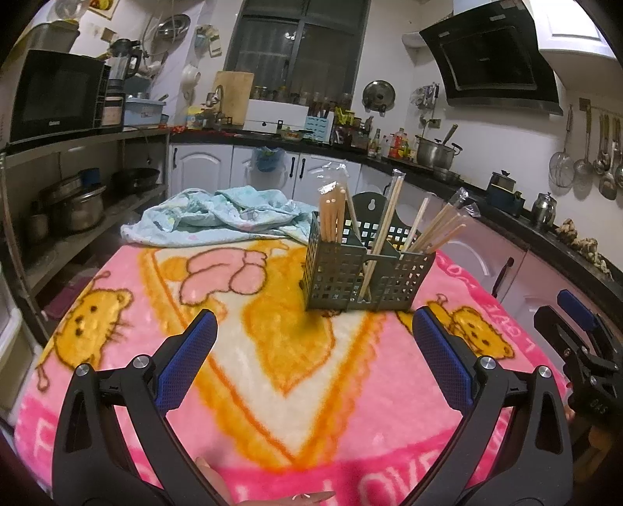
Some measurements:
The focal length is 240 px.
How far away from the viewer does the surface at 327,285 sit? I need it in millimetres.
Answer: Looks like 318mm.
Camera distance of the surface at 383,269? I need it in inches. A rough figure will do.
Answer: It's about 13in away.
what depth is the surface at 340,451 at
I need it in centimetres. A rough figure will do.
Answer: About 15cm from the camera.
